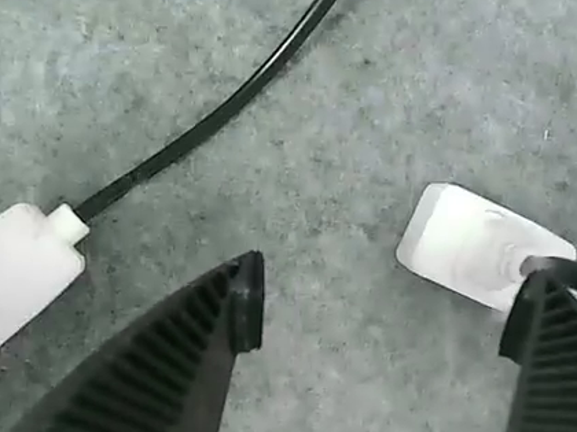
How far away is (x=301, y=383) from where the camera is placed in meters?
0.206

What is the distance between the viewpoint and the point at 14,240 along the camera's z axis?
0.179 metres

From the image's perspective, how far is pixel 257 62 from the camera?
19.8 centimetres

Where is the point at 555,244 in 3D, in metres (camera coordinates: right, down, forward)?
(0.085, 0.009, 0.197)

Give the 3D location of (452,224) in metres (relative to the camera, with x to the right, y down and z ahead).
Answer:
(0.050, 0.003, 0.187)

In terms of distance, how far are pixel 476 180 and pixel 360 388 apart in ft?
0.260

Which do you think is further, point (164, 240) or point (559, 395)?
point (164, 240)

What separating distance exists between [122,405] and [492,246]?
0.435 ft

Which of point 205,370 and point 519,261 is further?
point 519,261

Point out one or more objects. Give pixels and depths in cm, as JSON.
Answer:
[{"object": "small white plug", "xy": [467, 242], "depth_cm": 18.8}]

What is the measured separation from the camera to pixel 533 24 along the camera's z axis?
0.204m

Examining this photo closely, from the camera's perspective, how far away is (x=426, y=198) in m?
0.198

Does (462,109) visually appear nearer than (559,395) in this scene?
No

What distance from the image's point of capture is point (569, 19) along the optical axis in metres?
0.205

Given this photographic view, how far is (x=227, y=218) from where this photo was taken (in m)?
0.201

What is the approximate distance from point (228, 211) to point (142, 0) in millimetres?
72

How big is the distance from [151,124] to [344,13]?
72 mm

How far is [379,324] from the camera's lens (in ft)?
0.680
